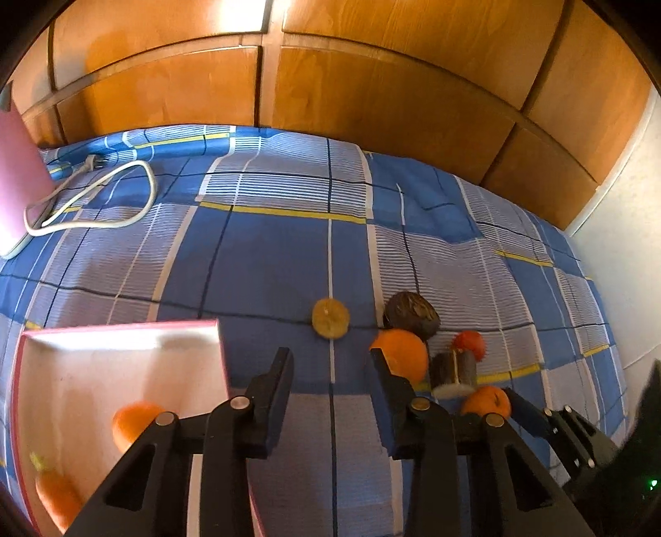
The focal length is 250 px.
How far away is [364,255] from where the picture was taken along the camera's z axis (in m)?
0.220

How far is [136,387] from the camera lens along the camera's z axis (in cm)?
11.9

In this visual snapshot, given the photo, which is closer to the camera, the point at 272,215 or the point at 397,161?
the point at 272,215

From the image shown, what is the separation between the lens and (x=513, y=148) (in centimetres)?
29.6

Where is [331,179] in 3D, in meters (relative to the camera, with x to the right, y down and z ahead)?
(0.004, -0.114, 0.250)

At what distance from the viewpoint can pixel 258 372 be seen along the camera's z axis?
15.0 cm

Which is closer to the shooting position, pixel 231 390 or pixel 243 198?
pixel 231 390

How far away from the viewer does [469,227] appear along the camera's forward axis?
0.250 meters

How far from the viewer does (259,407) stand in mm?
76

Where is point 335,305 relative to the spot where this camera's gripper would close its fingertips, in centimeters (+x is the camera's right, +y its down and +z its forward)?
(0.5, -2.3, 3.7)

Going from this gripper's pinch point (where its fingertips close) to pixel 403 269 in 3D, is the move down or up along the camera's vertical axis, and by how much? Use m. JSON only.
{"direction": "up", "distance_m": 0.052}

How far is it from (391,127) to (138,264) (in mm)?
343

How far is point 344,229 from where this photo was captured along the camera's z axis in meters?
0.230

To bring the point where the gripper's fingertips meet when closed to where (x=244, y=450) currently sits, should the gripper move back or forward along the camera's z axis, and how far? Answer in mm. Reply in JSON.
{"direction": "back", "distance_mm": 69}

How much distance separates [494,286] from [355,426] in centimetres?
19.8

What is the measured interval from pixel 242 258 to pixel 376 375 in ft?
0.468

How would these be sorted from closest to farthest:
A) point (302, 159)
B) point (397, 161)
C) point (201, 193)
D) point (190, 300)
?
point (190, 300), point (201, 193), point (302, 159), point (397, 161)

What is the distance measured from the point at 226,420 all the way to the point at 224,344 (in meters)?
0.095

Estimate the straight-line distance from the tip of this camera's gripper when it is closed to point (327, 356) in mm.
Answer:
37

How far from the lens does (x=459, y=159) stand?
33.1 centimetres

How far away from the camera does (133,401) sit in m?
0.113

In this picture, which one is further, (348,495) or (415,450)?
(348,495)

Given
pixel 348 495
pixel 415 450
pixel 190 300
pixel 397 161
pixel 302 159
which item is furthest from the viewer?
pixel 397 161

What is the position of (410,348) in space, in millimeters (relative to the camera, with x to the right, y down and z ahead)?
(50, 37, 144)

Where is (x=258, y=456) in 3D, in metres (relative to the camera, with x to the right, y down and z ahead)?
(-0.021, 0.051, 0.063)

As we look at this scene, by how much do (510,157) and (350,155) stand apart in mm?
300

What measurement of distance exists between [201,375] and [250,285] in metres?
0.075
